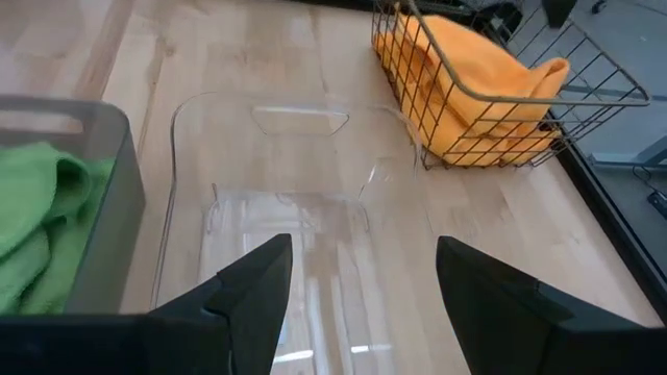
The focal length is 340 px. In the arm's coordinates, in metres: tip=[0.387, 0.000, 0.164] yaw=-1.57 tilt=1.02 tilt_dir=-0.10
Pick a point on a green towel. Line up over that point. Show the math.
Green towel: at (52, 185)
Where the gripper would land: (311, 357)
Error right in the image ≈ -0.163 m
Error up in the image ≈ 0.066 m
Image right, in the arm's axes = (cos(yaw), sin(yaw)) = (cos(-1.57), sin(-1.57)) = (0.001, -1.000)
Image up, in the arm's axes = (-sin(yaw), cos(yaw)) = (1.000, 0.001)
Move = error right × image right + error up × image up = -0.163 × (0.001, -1.000) + 0.066 × (1.000, 0.001) = (0.066, 0.163) m
Target = tip + move = (0.387, 0.000) + (0.066, 0.163) = (0.453, 0.163) m
Length of the move = √(0.066² + 0.163²) = 0.176 m
Already lined up (within 0.02 m)? 0.176 ≥ 0.02, so no
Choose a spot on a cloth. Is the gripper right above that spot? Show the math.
Cloth: at (487, 68)
Where the gripper would land: (311, 357)
Error right in the image ≈ 0.181 m
Error up in the image ≈ 0.297 m
Image right, in the arm's axes = (cos(yaw), sin(yaw)) = (cos(-1.57), sin(-1.57)) = (0.001, -1.000)
Image up, in the arm's axes = (-sin(yaw), cos(yaw)) = (1.000, 0.001)
Move = error right × image right + error up × image up = 0.181 × (0.001, -1.000) + 0.297 × (1.000, 0.001) = (0.297, -0.181) m
Target = tip + move = (0.387, 0.000) + (0.297, -0.181) = (0.684, -0.181) m
Length of the move = √(0.297² + (-0.181)²) = 0.348 m
Lined up (within 0.02 m)? 0.348 ≥ 0.02, so no
